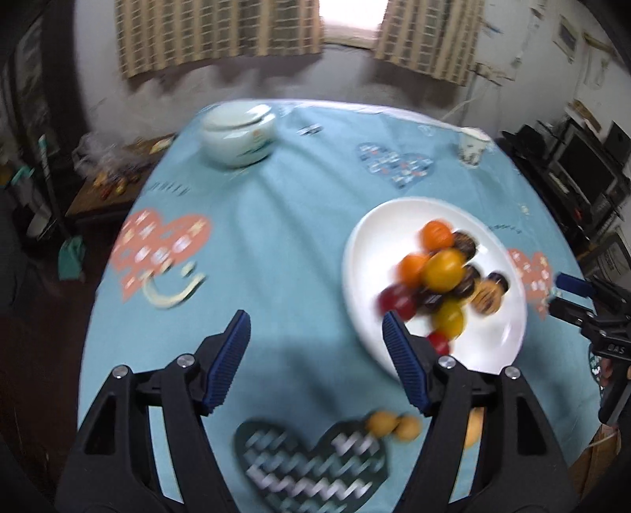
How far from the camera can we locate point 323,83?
0.87 meters

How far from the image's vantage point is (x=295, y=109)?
50.8 cm

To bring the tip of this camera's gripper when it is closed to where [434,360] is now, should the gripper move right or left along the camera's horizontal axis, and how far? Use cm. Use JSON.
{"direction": "right", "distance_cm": 4.6}

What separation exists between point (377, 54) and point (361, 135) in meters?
0.55

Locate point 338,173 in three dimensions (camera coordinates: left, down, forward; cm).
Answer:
(-3.6, -12.3, 37.4)

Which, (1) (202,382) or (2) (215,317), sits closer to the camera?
(1) (202,382)

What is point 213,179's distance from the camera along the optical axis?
34.3cm

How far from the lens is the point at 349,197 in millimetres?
345

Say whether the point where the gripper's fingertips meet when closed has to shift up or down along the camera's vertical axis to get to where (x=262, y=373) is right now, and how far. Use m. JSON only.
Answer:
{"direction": "down", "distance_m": 0.077}

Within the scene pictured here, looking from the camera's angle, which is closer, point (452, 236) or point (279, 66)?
point (452, 236)

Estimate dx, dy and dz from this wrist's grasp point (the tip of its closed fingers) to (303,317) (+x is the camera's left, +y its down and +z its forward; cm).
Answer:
(1.2, 3.1, 10.3)

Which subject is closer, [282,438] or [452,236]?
[282,438]

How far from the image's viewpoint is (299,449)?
0.16m

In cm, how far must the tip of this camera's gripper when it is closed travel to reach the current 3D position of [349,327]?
11.6

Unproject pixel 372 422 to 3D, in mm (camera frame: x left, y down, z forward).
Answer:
(-49, 149, 167)

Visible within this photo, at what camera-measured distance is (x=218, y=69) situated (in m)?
0.76

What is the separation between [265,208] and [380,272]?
0.17 m

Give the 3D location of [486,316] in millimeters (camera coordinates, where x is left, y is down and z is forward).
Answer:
(-215, 83, 242)

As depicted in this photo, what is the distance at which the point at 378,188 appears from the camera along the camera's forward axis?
14.42 inches

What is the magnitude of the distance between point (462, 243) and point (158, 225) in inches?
15.89

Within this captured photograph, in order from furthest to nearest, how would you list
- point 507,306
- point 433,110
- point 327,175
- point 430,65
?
1. point 433,110
2. point 430,65
3. point 327,175
4. point 507,306

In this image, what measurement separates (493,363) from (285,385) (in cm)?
22.7

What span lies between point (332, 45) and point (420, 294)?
1.02m

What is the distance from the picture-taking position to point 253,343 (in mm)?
213

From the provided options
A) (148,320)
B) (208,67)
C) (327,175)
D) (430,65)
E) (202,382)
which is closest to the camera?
(202,382)

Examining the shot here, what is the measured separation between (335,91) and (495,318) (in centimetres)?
104.5

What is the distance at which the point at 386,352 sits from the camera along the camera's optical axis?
0.644 ft
